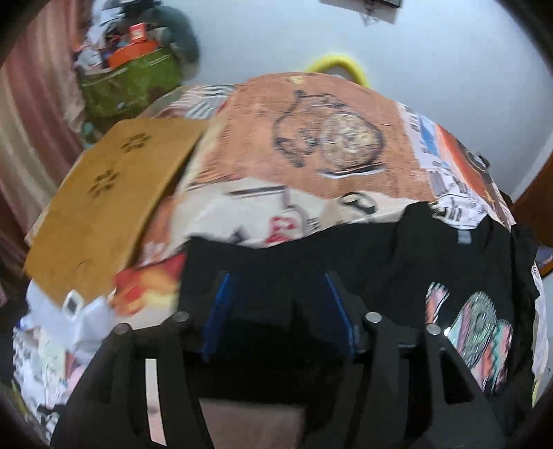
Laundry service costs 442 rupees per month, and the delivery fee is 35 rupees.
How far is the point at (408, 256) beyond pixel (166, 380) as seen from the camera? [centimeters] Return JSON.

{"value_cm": 15.2}

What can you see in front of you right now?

I can see a messy pile of patterned and dark fabrics, with a flat tan panel on the left and my gripper's two dark fingers in the foreground.

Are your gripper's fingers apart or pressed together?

They are apart.

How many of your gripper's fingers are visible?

Two of my gripper's fingers are visible.

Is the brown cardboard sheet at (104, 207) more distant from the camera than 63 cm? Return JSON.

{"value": false}

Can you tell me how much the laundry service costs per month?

442 rupees

